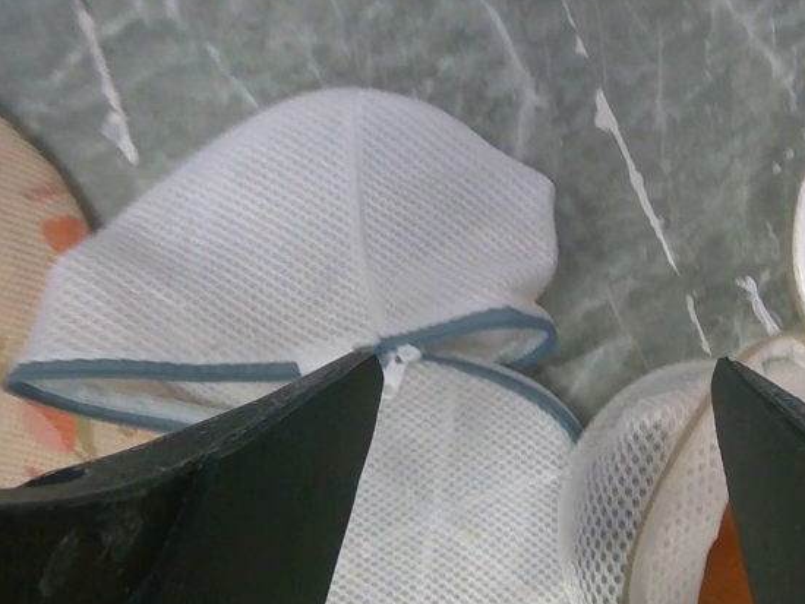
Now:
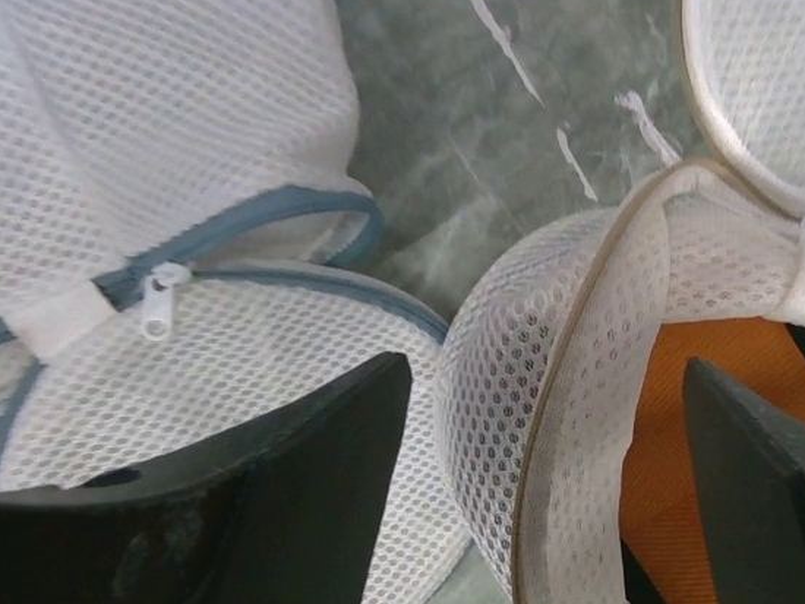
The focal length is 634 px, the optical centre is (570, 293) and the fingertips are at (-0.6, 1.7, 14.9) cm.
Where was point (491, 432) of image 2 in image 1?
[612, 507]
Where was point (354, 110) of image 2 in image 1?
[554, 263]
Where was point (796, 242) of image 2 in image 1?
out of view
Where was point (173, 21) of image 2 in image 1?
[454, 193]
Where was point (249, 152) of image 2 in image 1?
[486, 282]
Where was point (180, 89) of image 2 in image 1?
[445, 235]
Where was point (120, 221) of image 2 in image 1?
[387, 313]
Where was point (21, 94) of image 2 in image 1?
[352, 225]
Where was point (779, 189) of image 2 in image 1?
out of view
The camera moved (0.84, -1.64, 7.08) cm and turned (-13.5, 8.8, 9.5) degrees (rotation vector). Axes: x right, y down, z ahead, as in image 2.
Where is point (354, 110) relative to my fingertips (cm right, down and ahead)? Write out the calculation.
Match in image 1: (554, 263)
Lens distortion: small
With the camera's turn undone = (554, 263) rotated by (13.5, -8.8, -9.5) degrees = (435, 119)
Shift in x = 435 - 354 = 81 px
Pixels from centre = 435 - 570 = -135 px
Depth = (focal length * move right - pixels from centre * move ahead) / shift = (634 * 0.84 - (-135) * 7.08) / 81 = (532.56 - (-955.8)) / 81 = 1488.36 / 81 = 18.4 cm
Right of the camera = (x - centre x) * depth / focal length = (354 - 570) * 18.4 / 634 = -6.3 cm
Down from the camera = (y - centre y) * depth / focal length = (110 - 293) * 18.4 / 634 = -5.3 cm
Offset = (right, down, depth) - fingertips = (-6.3, -5.3, 18.4) - (-0.6, 1.7, 14.9) = (-5.7, -7.0, 3.5) cm
Is that point where the fingertips would close? no
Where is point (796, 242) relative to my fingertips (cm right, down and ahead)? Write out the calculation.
Match in image 1: out of view, so can't triangulate
Estimated depth: about 18.5 cm
Right of the camera = (x - centre x) * depth / focal length = (796 - 570) * 18.5 / 634 = 6.6 cm
Down from the camera = (y - centre y) * depth / focal length = (242 - 293) * 18.5 / 634 = -1.5 cm
Offset = (right, down, depth) - fingertips = (6.6, -1.5, 18.5) - (-0.6, 1.7, 14.9) = (7.2, -3.2, 3.6) cm
Is that point where the fingertips would close? no
